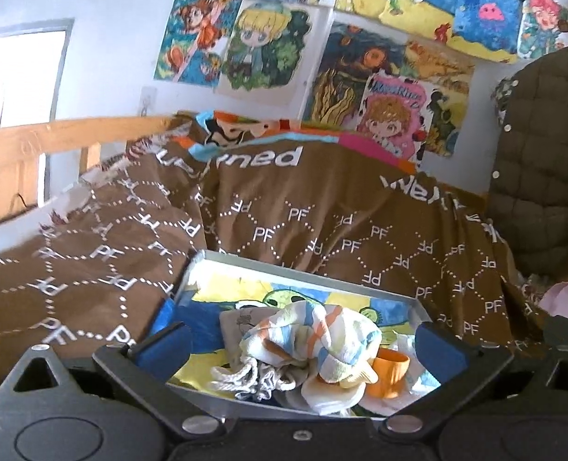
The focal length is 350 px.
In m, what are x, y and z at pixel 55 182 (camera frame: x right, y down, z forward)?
(-0.940, -0.204, 1.190)

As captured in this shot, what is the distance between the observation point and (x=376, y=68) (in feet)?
3.31

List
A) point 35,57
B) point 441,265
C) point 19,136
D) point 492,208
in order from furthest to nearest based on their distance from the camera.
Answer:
point 35,57 > point 492,208 > point 441,265 > point 19,136

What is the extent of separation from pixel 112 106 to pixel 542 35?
1643mm

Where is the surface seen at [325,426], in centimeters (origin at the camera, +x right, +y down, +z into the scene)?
(0.8, 3.8, 5.9)

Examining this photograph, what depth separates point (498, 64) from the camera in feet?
3.09

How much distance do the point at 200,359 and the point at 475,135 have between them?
1.12 meters

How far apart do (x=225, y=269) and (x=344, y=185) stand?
30.2 cm

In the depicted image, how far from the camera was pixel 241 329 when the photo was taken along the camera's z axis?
14.55 inches

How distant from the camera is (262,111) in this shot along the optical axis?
42.84 inches

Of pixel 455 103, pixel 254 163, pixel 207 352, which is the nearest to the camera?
pixel 207 352

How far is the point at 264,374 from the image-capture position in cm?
28.9

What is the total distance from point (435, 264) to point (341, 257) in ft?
0.60

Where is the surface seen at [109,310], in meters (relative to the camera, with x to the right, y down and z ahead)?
(-0.160, 0.071, 0.284)

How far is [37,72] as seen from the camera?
1.11 m

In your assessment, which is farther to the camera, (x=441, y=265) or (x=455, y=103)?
(x=455, y=103)

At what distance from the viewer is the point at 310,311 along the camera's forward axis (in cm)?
31.7

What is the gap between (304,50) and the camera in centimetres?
101.8

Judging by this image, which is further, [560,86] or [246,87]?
[246,87]

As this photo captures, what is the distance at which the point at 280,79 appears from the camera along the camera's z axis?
105.3cm

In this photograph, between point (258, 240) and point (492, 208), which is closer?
point (258, 240)

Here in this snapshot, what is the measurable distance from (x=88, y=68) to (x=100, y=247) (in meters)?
1.12

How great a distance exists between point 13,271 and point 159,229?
0.739 feet
